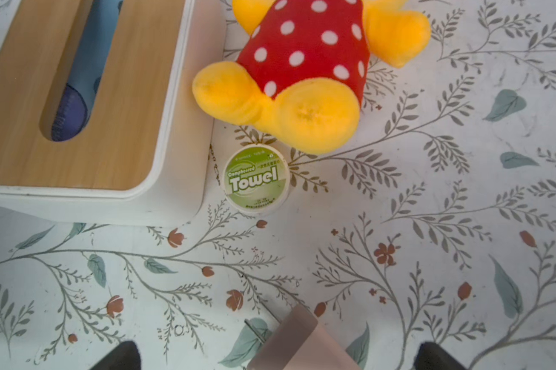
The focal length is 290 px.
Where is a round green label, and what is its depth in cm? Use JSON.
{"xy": [255, 180], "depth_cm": 18.9}
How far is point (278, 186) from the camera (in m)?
0.19
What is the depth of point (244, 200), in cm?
18.6
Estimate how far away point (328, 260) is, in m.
0.18
